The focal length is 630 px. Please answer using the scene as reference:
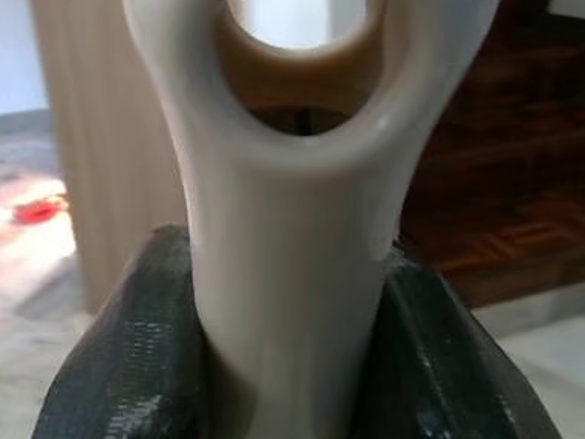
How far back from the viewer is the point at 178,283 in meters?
0.069

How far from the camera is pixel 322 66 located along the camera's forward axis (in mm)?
65

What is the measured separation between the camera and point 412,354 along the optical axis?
0.227 feet

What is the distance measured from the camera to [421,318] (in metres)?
0.072

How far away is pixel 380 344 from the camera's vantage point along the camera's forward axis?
75mm

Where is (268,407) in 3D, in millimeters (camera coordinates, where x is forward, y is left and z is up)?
(72, 3, -22)

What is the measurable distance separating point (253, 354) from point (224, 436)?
0.018 meters

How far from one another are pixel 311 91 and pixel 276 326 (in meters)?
0.024

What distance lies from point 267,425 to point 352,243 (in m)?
0.028

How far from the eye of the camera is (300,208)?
5.6 cm

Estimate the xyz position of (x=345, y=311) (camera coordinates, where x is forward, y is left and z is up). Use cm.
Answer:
(6.5, -0.5, -0.9)

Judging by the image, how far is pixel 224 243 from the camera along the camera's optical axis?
0.194 feet

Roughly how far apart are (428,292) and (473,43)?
0.028 meters

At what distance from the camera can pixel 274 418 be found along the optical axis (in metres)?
0.073

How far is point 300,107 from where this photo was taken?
2.43 inches

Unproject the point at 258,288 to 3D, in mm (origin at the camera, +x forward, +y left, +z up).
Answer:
(61, 3, -7)

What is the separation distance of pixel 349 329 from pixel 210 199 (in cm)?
2.1
